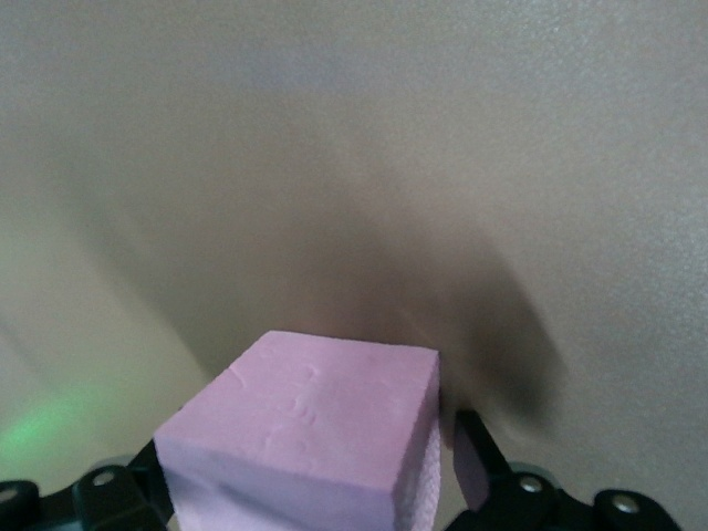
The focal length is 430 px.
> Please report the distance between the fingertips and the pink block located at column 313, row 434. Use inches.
around 2.5 inches
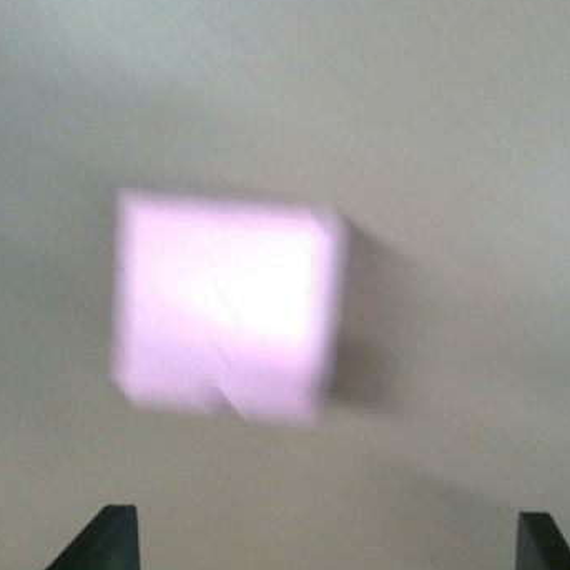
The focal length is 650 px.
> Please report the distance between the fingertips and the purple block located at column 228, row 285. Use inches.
around 3.1 inches
